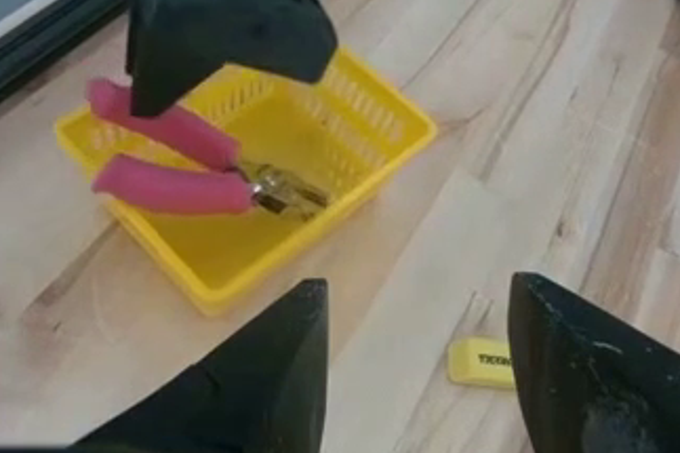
the pink-handled pliers at (x=241, y=186) sideways distance from gripper (cm) ... left 7.0
the yellow tray at (x=340, y=131) from gripper fingertips (cm) ... 30.2
the pink-handled pliers at (x=241, y=186) depth along approach from the jaw tips (cm) ... 20.7
